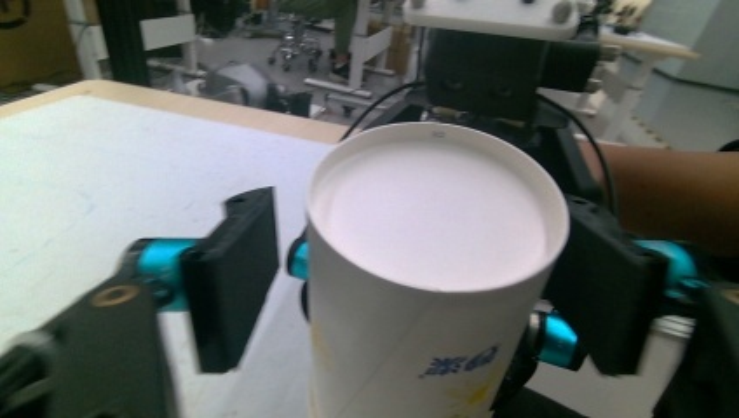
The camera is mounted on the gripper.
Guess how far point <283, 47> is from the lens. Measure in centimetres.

316.8

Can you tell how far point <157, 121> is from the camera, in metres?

0.465

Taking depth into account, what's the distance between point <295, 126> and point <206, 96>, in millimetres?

1601

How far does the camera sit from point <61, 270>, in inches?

9.8

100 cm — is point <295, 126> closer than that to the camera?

yes

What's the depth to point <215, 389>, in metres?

0.200

